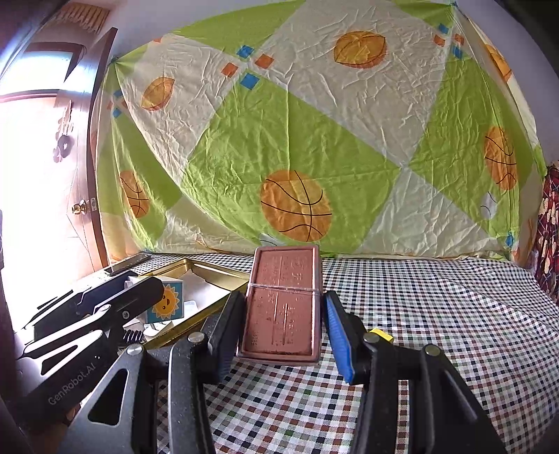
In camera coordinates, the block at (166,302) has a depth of 13.6 cm.
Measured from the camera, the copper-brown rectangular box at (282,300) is 11.4 cm away.
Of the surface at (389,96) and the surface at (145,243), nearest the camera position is the surface at (389,96).
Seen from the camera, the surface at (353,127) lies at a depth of 38.3 cm.
